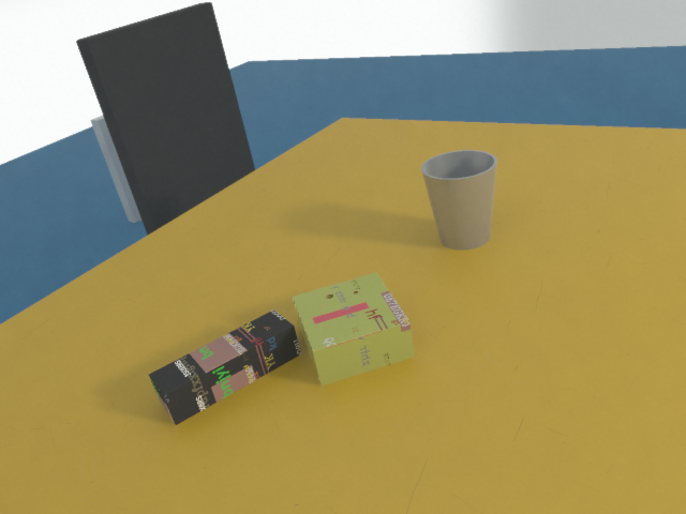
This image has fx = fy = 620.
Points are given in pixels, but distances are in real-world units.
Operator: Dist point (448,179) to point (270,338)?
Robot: ~0.249 metres
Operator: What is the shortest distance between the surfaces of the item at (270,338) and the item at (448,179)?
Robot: ~0.216 metres
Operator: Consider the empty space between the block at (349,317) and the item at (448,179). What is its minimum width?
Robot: ~0.117 metres
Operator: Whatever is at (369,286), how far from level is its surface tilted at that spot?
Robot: ~0 deg
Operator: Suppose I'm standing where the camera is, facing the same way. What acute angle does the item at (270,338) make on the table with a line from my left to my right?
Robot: ~35 deg
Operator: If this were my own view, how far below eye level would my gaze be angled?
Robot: ~29 deg
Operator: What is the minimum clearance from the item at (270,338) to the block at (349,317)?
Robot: ~0.007 metres
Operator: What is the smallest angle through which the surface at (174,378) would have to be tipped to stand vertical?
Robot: ~90 deg
